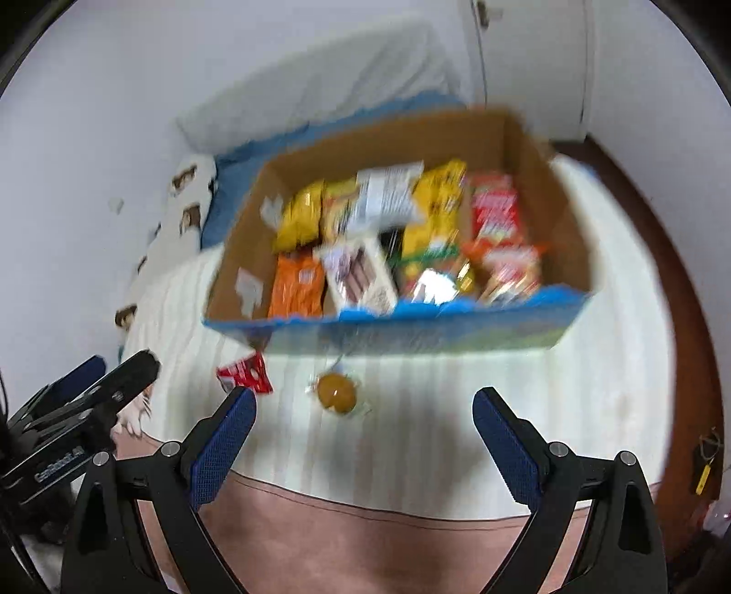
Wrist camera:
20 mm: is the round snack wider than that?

yes

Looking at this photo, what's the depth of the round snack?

around 280 mm

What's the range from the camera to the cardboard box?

around 276 mm

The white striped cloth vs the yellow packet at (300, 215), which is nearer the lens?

the white striped cloth

